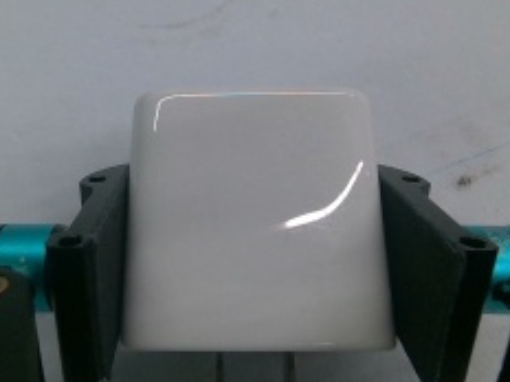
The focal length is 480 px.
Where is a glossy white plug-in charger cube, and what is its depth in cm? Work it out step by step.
Position in the image: (256, 271)
Endpoints: (259, 93), (259, 350)
Apparent span = 350 - 93 = 257 px
Actual span ≈ 4.2 cm
Distance = focal length * actual span / apparent span = 480 * 4.2 / 257 = 7.8 cm
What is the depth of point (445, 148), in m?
0.117
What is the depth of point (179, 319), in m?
0.072
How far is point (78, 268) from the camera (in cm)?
6.5
